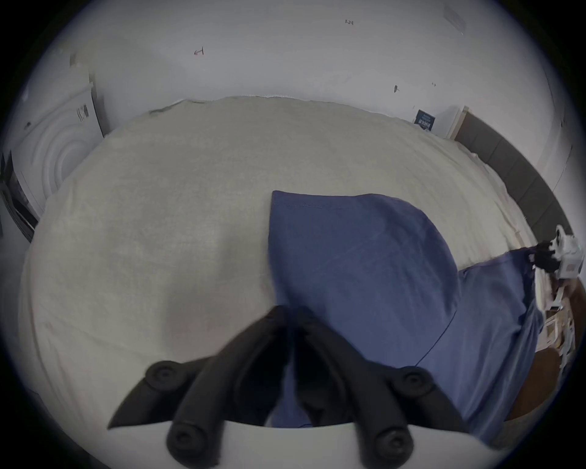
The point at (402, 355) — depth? 3.6 in
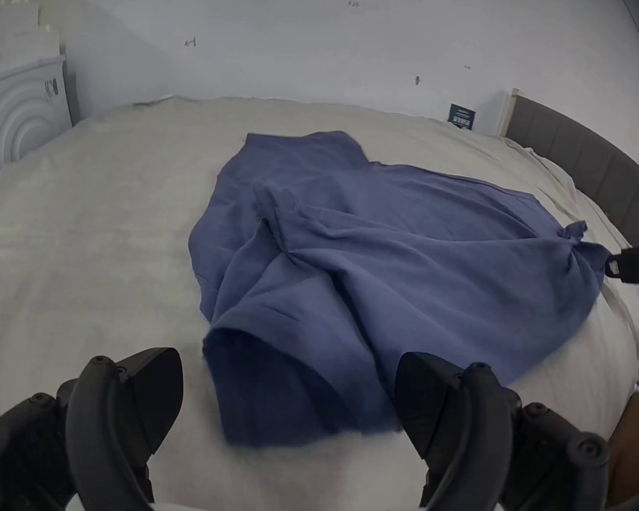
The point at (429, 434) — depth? 2.6 in
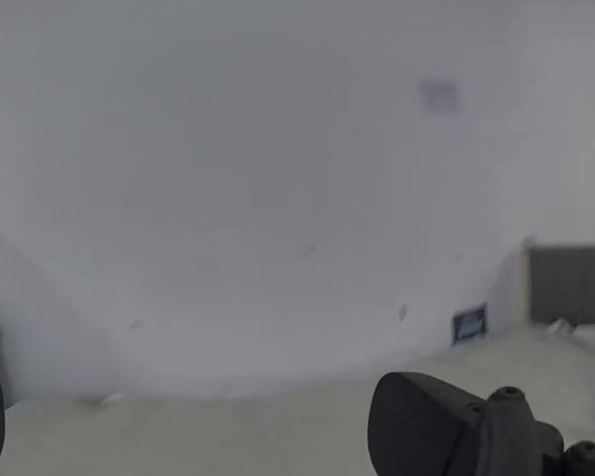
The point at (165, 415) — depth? 36.5 in
